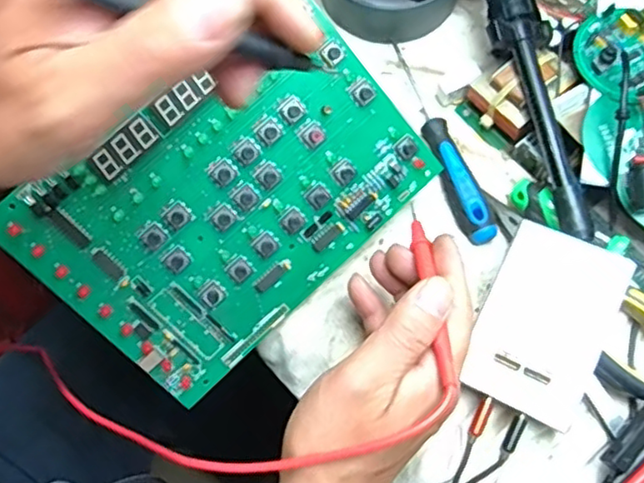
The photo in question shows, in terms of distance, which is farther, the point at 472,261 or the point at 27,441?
the point at 27,441

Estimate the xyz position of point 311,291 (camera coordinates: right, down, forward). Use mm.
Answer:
(-7, 31, 397)

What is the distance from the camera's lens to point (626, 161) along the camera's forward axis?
384 millimetres

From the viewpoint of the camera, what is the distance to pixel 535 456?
1.182 ft

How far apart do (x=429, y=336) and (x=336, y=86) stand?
0.526 feet

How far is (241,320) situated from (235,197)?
0.076 m

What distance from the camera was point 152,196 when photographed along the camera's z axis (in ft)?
1.182

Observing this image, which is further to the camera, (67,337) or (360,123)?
(67,337)

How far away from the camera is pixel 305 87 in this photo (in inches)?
14.35

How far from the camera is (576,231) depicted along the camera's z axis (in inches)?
14.62

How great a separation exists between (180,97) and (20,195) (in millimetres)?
100

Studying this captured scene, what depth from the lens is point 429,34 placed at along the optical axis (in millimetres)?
474

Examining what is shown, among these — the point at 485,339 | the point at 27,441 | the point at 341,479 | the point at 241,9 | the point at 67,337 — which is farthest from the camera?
the point at 67,337

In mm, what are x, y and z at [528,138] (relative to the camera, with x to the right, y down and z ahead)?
(137, -68, 413)

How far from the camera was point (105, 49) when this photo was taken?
0.182 m

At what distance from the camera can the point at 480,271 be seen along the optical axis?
40.3cm

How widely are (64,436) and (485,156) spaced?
402mm

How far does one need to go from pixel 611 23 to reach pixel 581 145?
0.086 m

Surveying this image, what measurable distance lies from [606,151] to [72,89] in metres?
0.323

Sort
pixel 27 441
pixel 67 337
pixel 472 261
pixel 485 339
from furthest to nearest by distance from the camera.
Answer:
pixel 67 337 → pixel 27 441 → pixel 472 261 → pixel 485 339

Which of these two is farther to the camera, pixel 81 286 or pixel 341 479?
pixel 81 286

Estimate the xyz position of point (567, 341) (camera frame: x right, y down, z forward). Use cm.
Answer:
(13.9, 5.6, 35.4)

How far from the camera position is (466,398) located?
374 mm
